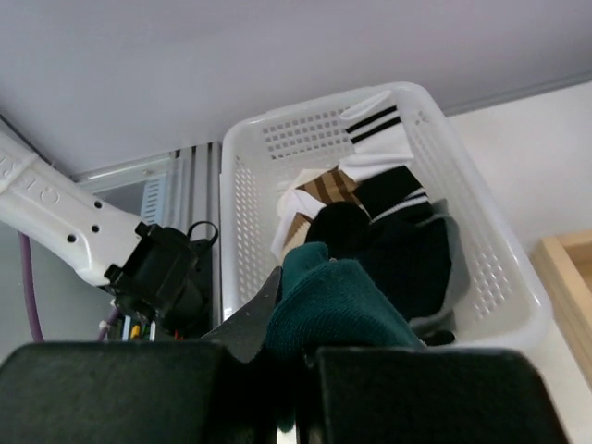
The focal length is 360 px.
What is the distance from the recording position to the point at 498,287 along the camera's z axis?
12.80 inches

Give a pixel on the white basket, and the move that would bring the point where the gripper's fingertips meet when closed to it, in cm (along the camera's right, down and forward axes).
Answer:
(483, 268), offset (18.3, 2.2, 19.6)

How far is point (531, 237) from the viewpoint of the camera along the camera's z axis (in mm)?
421

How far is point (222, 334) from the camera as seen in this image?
81 mm

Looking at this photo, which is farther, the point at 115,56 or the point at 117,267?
the point at 115,56

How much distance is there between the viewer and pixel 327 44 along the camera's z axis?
525mm

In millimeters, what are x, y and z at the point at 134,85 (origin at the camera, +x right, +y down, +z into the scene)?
(-240, -207, 535)

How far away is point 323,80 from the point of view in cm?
56.9

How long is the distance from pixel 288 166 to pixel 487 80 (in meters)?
0.382

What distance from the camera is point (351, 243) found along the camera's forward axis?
0.420 meters

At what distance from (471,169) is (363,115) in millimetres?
167

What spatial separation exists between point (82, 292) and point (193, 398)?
561mm

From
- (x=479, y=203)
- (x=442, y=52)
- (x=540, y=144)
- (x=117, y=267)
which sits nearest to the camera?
(x=117, y=267)

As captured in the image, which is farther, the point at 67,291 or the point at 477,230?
the point at 67,291

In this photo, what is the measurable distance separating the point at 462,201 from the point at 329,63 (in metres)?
0.307

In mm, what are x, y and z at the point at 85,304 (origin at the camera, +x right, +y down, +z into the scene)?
(-288, 109, 491)

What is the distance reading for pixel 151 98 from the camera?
1.820ft

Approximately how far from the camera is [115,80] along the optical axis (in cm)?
52.3
